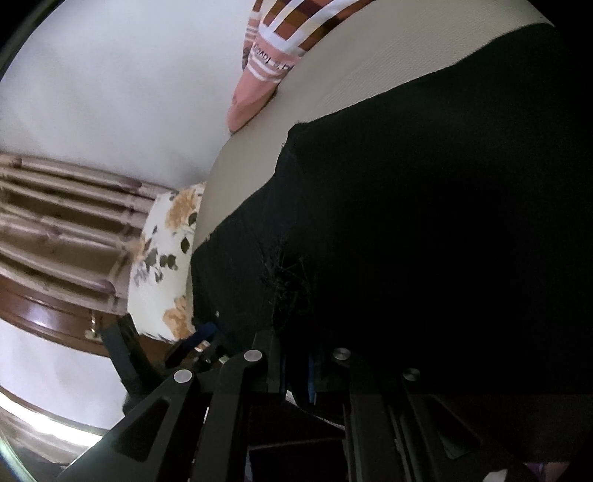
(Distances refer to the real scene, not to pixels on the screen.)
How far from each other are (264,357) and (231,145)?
0.62 metres

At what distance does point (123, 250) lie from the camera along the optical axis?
0.84 m

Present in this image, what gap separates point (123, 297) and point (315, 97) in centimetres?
106.5

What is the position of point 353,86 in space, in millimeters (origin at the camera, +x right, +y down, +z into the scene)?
(48, -137, 150)

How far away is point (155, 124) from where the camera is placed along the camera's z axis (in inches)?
23.82

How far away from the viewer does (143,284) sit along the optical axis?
2.166ft

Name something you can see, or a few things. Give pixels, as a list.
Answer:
- dark wooden rail (48, 312)
- black pants (426, 241)

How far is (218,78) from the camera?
0.47 meters

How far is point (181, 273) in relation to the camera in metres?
0.59

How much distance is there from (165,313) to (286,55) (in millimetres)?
709

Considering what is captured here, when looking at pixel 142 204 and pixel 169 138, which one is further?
pixel 142 204

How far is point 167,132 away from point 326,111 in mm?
755

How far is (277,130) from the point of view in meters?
0.27

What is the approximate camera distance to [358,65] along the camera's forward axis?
0.15 m

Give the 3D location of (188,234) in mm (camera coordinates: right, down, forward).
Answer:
(-317, -49, 623)

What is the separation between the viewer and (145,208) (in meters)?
0.89

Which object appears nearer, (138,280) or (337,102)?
(337,102)

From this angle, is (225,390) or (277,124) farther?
(277,124)
